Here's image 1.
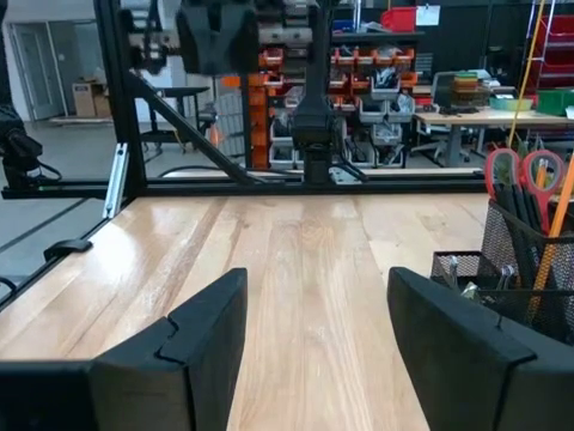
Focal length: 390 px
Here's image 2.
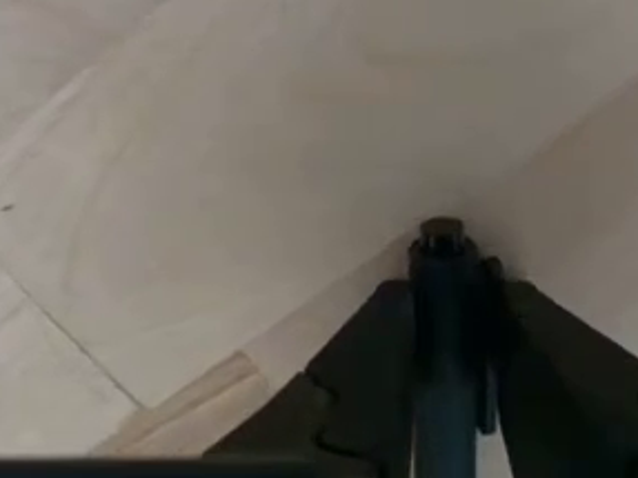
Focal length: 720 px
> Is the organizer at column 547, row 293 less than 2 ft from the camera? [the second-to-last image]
Yes.
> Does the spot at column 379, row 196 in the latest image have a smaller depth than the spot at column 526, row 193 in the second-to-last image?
Yes.
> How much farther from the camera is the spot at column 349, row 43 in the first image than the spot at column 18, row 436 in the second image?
7 ft.
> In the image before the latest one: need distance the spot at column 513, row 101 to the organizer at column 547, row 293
Around 9 ft.
